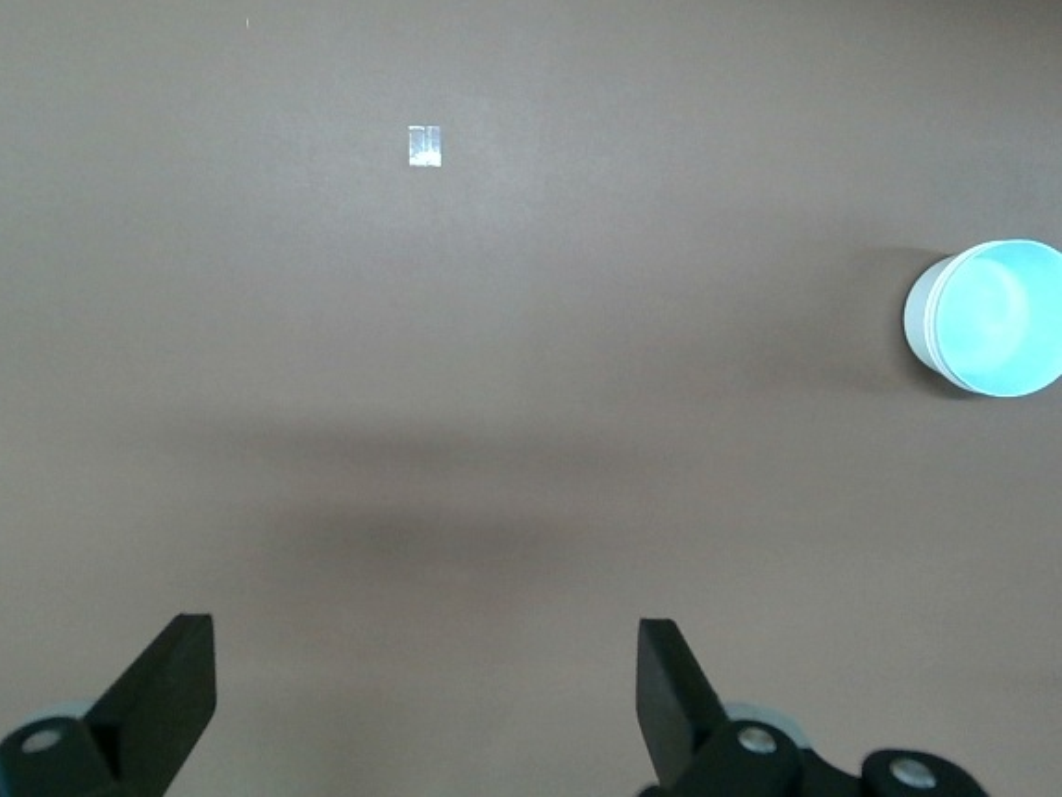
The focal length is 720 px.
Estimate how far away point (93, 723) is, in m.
0.113
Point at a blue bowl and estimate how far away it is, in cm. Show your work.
Position in the image: (998, 319)
Opposite edges: (982, 245), (982, 393)
Apparent span = 393 - 245 = 148 px
Actual span: about 11.5 cm
Depth = focal length * actual span / apparent span = 720 * 11.5 / 148 = 55.9 cm
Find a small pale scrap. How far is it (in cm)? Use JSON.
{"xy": [427, 147], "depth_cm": 55.5}
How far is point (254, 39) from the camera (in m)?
0.539
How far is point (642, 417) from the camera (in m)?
0.588
